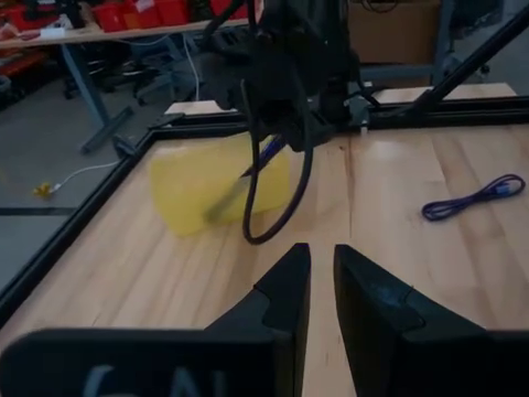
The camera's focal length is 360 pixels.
Forward distance along the approach axis, fingertips to the small yellow plastic tray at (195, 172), in millimeters?
373 mm.
so is the small yellow plastic tray left of the tool tip or what
Yes.
